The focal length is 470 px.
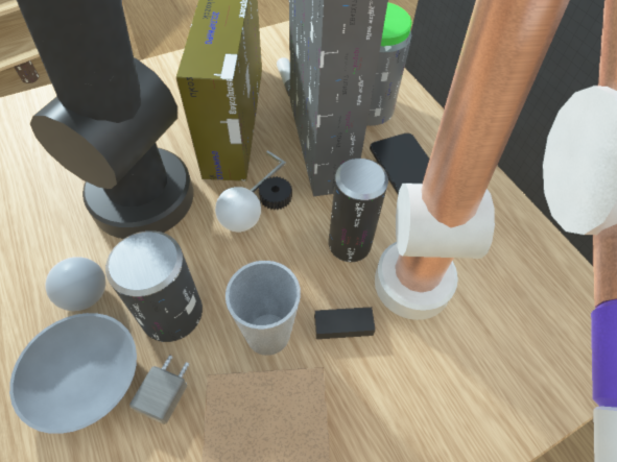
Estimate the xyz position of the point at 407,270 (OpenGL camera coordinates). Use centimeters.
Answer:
(10.3, -4.1, -48.8)

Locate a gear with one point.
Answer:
(275, 193)

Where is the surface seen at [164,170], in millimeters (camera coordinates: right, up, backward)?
(-173, 73, -575)

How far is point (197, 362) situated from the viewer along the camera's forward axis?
1.645 feet

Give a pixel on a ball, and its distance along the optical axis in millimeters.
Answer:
[238, 209], 546 millimeters

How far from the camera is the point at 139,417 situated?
47.2 centimetres

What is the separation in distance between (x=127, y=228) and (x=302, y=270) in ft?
0.676

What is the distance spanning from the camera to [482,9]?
27.8cm

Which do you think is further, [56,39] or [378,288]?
[378,288]

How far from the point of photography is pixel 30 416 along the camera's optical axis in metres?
0.448

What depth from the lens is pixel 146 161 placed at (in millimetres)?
520

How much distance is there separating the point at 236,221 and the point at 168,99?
0.151m

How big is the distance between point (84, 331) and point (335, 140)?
1.096ft

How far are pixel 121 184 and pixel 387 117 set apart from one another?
374mm

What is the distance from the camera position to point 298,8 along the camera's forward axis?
0.520m

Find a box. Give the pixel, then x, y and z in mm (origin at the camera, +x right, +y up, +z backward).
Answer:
(332, 34), at (22, 175, -417)

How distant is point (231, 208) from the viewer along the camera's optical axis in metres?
0.546

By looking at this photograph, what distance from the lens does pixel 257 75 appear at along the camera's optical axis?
69.2 centimetres

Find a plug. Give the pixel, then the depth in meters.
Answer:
(160, 393), 0.461 meters
